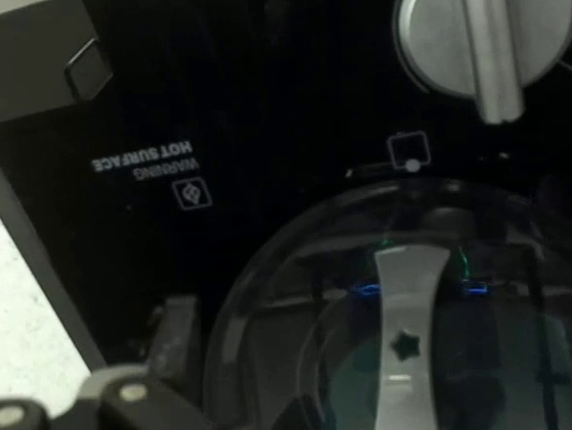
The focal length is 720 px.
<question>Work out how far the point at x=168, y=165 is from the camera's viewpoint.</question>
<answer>21.9 centimetres</answer>
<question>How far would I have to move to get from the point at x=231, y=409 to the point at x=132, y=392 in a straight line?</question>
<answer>8.2 centimetres</answer>
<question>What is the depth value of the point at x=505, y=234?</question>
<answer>19.3 centimetres</answer>
